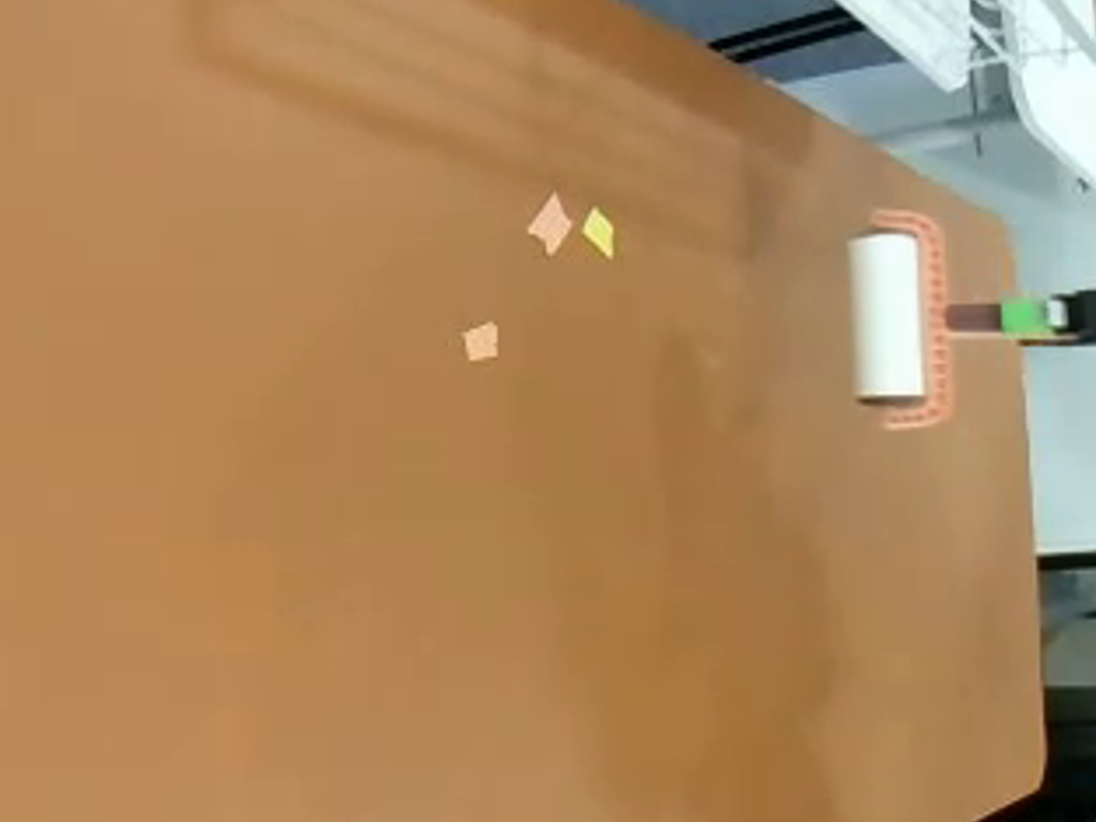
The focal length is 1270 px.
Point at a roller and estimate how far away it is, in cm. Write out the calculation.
Position in the image: (887, 257)
Edge pixels: (889, 232), (889, 404)
Apparent size = 404 - 232 = 172 px
Actual size ≈ 10.6 cm
Distance from the camera = focal length * actual size / apparent size = 1270 * 10.6 / 172 = 78.3 cm
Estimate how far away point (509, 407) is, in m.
0.617
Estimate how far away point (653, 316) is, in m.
0.729
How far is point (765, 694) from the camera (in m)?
0.800
